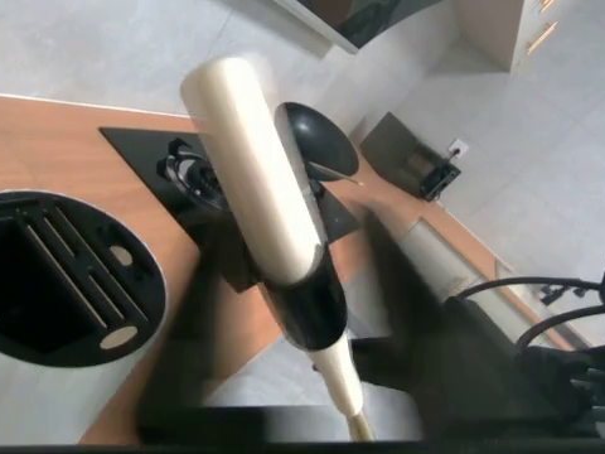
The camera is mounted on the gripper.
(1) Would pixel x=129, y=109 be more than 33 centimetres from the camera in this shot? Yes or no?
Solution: Yes.
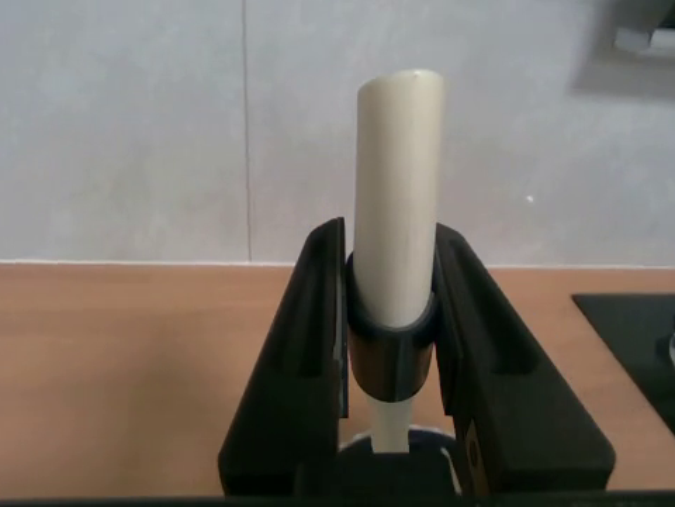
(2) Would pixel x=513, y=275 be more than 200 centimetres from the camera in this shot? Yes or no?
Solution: No.
